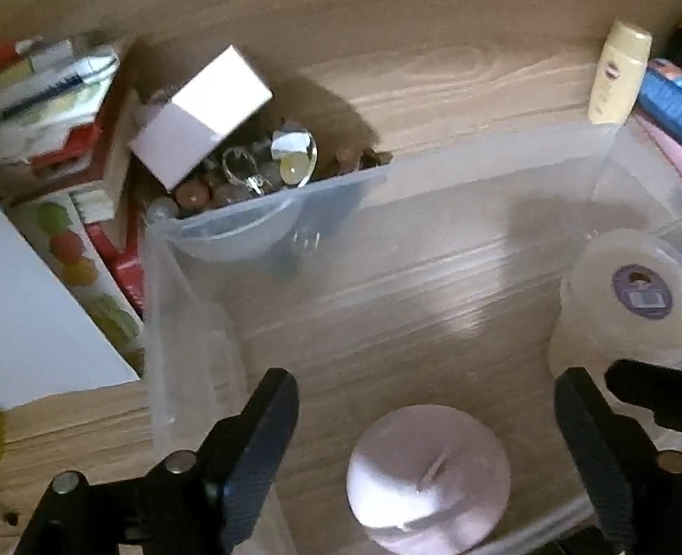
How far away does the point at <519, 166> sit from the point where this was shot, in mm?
approx. 212 mm
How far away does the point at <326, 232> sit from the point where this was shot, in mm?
approx. 209 mm
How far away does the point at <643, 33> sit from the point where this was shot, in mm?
approx. 241 mm
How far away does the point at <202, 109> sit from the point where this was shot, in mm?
approx. 192 mm
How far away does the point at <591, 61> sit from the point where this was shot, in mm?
approx. 317 mm
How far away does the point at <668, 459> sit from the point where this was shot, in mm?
approx. 61 mm
